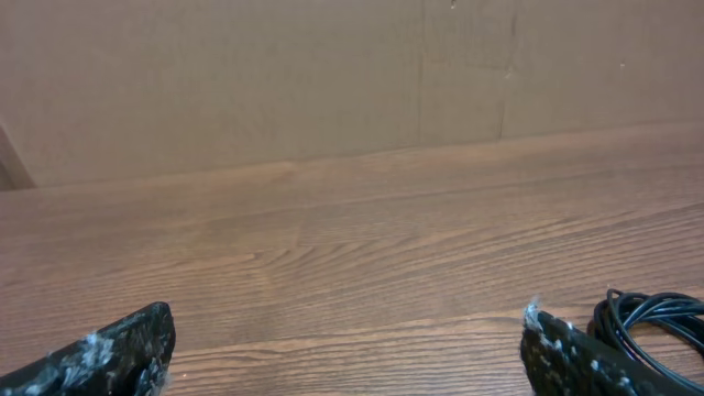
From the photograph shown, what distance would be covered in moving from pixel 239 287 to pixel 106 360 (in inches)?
11.78

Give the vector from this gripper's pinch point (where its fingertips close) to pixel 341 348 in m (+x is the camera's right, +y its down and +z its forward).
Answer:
(-0.008, 0.086, 0.190)

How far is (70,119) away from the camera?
55.9cm

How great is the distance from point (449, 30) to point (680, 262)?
41.5 cm

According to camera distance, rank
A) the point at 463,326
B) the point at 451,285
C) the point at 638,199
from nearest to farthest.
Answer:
the point at 463,326 < the point at 451,285 < the point at 638,199

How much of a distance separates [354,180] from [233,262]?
0.218 metres

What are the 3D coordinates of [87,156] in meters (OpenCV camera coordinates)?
(-0.442, -0.070, 0.588)

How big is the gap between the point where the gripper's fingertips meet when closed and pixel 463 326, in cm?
23.1

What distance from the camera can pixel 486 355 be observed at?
0.881ft

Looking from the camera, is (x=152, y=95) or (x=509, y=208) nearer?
(x=509, y=208)

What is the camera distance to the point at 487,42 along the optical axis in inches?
22.00

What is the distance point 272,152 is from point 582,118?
55.3 cm

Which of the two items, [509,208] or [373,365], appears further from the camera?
[509,208]

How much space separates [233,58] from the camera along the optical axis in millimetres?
536

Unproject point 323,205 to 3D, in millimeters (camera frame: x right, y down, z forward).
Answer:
(-39, 9, 480)

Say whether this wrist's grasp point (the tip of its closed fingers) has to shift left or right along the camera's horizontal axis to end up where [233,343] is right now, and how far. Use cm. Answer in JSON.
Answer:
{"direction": "left", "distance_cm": 9.9}

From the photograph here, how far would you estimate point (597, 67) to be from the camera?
1.948ft

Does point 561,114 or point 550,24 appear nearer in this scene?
point 550,24

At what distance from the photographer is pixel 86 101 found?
0.548 metres

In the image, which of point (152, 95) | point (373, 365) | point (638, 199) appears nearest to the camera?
point (373, 365)

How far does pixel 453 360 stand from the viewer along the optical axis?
0.268 meters

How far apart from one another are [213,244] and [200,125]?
248 millimetres

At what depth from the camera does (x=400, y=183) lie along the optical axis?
51.9 centimetres

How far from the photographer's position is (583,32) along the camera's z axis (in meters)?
0.565

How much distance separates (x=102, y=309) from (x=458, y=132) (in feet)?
1.831

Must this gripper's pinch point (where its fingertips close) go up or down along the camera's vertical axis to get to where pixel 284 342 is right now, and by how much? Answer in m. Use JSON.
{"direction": "down", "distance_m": 0.085}

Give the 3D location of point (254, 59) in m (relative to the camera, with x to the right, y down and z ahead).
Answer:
(-0.149, -0.210, 0.540)
